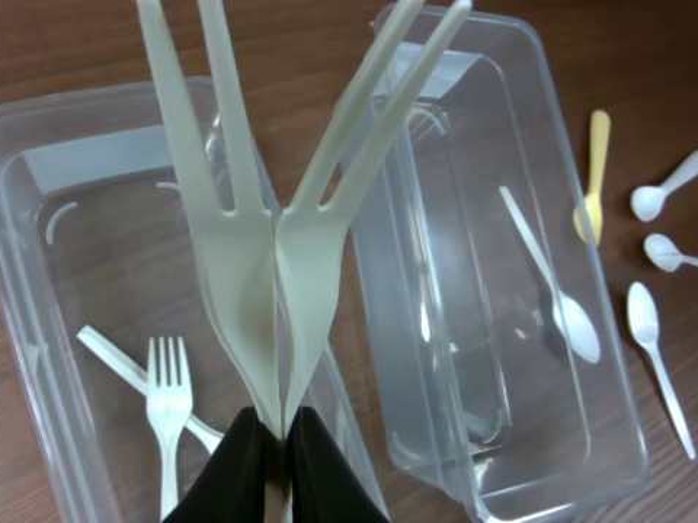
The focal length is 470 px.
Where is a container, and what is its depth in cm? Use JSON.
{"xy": [511, 422], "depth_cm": 37.0}
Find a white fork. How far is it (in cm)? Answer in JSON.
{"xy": [169, 404], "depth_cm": 29.9}
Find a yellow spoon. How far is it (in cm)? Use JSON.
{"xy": [598, 116], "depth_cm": 46.8}
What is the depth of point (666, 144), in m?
0.500
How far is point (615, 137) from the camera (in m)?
0.478
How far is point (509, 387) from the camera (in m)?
0.377
